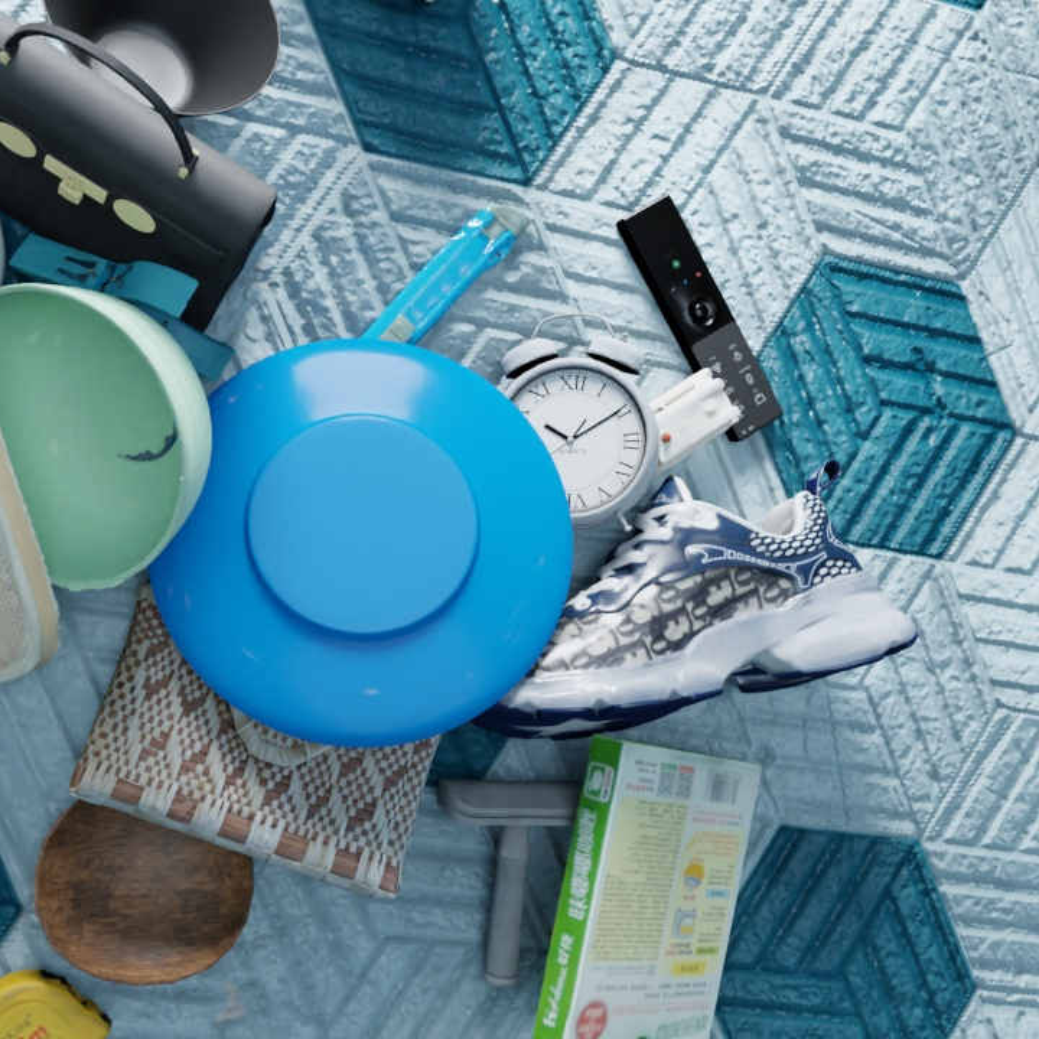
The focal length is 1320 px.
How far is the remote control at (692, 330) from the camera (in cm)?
78.6
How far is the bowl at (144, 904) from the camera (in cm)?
69.6
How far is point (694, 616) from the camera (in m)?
0.70
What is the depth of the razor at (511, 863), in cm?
74.1
